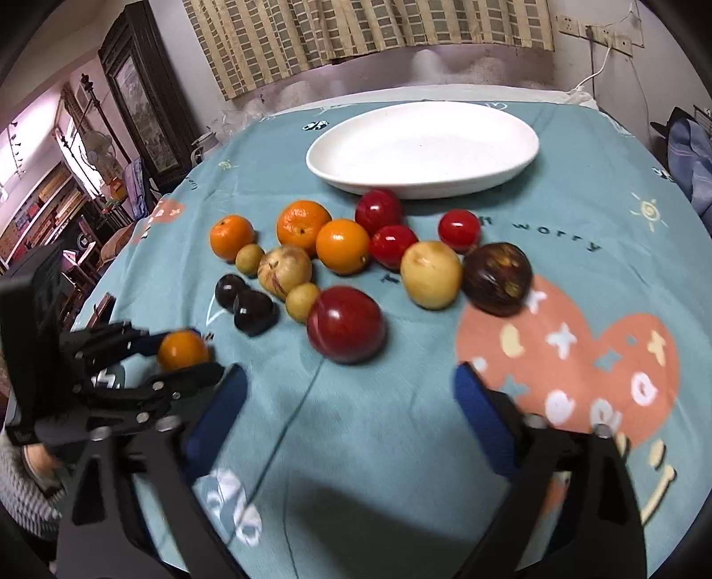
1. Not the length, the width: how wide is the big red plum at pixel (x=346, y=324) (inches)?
about 1.7 inches
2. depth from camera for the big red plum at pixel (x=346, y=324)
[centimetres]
about 13.0 centimetres
